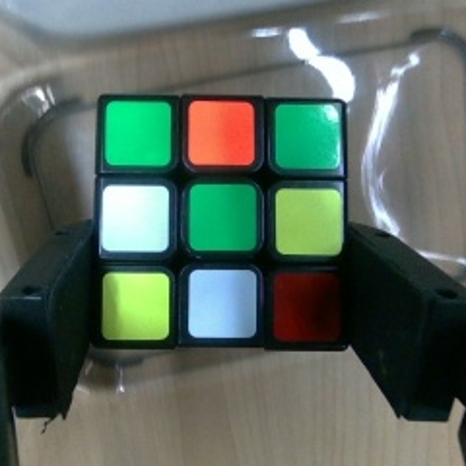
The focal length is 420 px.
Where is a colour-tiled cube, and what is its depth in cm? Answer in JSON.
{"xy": [222, 183], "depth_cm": 8.7}
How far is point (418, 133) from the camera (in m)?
0.16
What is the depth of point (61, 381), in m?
0.07
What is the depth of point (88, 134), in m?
0.15
